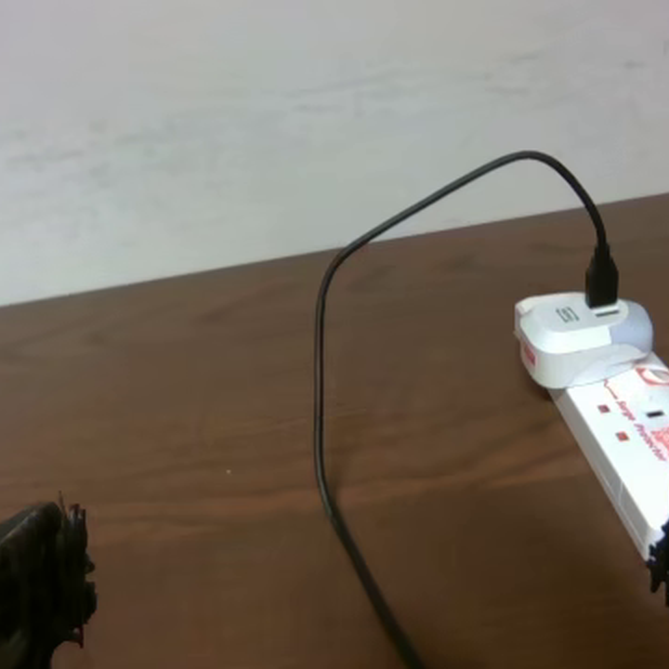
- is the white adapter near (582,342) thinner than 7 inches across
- Yes.
